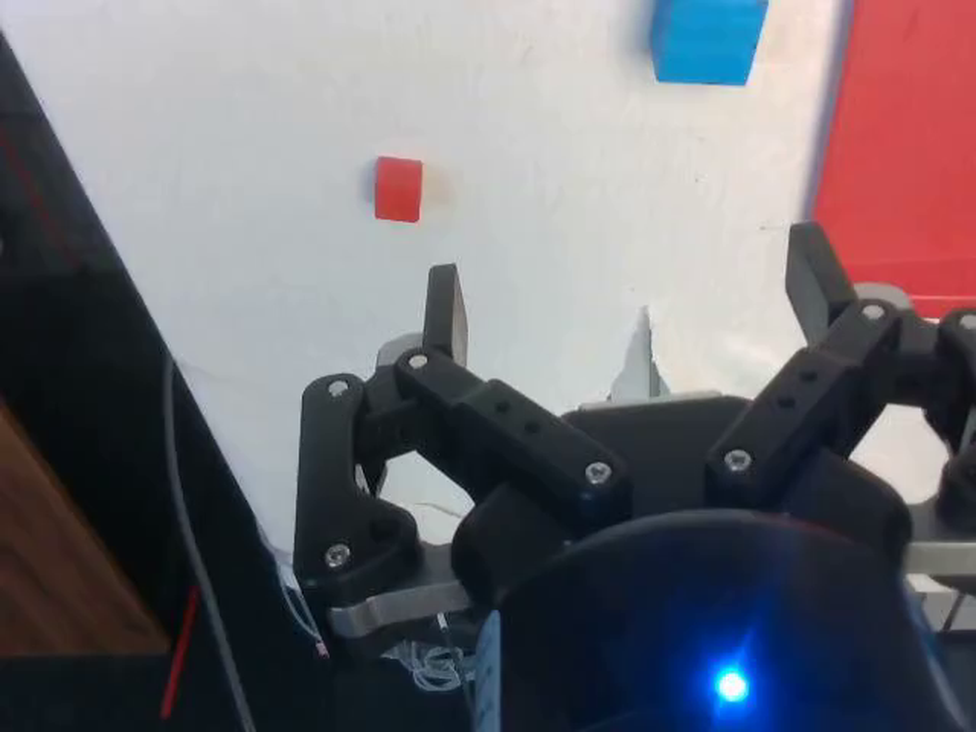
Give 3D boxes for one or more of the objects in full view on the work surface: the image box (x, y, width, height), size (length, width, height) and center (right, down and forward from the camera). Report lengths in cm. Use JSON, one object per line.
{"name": "small red cube", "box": [375, 157, 47, 66], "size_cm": [3.0, 2.7, 3.1], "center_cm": [-5.8, -11.6, 60.7]}

